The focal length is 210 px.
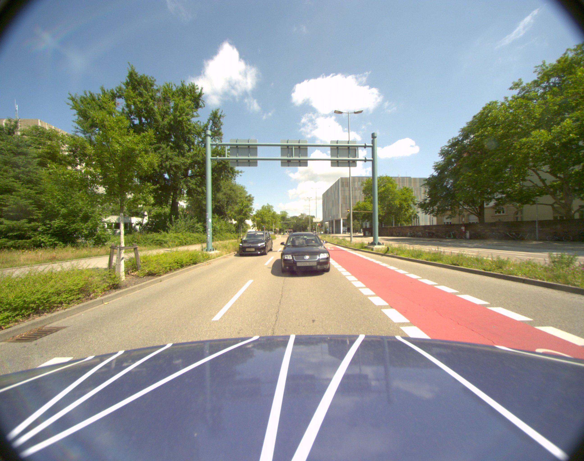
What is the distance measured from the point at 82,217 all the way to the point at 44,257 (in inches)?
160

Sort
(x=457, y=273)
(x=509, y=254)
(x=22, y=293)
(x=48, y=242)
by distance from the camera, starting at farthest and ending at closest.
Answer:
1. (x=509, y=254)
2. (x=48, y=242)
3. (x=457, y=273)
4. (x=22, y=293)

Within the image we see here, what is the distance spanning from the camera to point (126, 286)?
6123 millimetres

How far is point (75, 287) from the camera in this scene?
4.53 metres

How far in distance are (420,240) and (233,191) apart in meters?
31.6

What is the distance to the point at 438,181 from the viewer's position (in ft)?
93.6

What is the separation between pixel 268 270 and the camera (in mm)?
8745

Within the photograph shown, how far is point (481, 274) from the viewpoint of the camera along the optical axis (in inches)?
244

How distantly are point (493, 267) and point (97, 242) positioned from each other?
20.3 m

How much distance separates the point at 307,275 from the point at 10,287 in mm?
6726

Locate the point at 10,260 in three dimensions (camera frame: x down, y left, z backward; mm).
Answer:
(1246, 12839, -9314)

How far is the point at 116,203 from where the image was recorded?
6.22 metres

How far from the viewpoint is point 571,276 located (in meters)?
5.01

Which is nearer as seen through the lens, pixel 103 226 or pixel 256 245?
pixel 256 245

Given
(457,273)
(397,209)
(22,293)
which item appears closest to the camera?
(22,293)

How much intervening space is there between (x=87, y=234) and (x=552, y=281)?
2096 centimetres

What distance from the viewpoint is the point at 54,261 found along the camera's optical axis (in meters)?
9.68

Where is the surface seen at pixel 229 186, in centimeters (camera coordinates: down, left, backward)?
(-833, 1141, -3654)

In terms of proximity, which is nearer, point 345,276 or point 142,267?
point 345,276

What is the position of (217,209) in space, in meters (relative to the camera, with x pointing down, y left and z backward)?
(-4.40, 13.98, -37.88)

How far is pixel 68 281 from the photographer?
4782 millimetres

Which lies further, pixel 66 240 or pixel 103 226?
pixel 103 226

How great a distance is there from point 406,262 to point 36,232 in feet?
68.0
